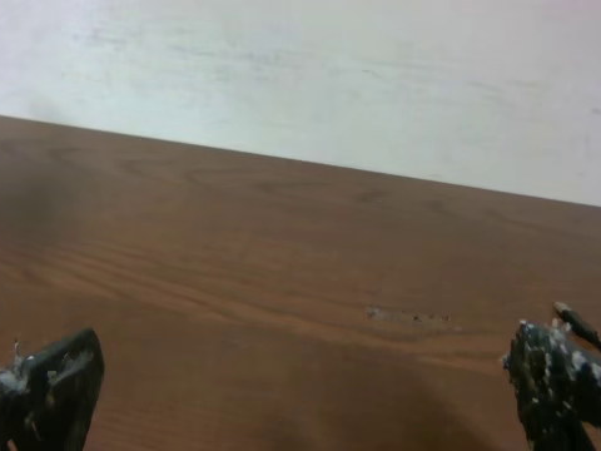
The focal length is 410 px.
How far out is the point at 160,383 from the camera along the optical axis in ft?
0.916

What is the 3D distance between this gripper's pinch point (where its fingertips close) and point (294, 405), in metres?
0.199

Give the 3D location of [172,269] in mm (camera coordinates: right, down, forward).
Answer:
(-121, 42, 383)

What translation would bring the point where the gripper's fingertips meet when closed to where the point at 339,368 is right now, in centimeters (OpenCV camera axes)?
(3.0, 7.2, 20.8)

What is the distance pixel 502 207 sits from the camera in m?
0.554

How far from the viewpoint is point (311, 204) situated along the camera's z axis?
510 millimetres

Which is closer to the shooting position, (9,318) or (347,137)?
(9,318)

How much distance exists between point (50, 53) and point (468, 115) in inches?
24.50

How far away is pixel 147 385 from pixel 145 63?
486 millimetres

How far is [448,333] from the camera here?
343mm

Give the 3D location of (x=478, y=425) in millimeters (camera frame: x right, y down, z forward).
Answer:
(121, 135, 274)

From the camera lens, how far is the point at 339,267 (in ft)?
1.336

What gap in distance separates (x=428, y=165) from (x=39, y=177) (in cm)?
52.9

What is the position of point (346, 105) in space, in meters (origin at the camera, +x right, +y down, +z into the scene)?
(0.065, -0.170, 0.575)

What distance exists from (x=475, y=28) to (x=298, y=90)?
0.781ft

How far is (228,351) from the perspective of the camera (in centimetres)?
30.7

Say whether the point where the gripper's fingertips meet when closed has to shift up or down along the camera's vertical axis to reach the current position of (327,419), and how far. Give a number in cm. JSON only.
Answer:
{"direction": "down", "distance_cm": 9.4}

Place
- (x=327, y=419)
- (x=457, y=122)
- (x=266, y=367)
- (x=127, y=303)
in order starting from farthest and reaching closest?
(x=457, y=122)
(x=127, y=303)
(x=266, y=367)
(x=327, y=419)

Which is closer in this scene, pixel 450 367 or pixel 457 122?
pixel 450 367

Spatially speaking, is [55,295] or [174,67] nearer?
[55,295]

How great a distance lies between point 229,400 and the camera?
0.898 ft

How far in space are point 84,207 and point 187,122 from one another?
0.752 ft

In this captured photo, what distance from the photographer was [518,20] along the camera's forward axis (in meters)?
0.489

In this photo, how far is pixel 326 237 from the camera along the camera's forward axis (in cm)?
45.2

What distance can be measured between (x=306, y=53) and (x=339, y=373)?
424 mm

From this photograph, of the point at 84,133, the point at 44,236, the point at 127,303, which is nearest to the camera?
the point at 127,303

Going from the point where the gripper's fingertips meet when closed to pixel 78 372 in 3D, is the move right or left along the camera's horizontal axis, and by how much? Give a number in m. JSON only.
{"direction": "left", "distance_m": 0.046}
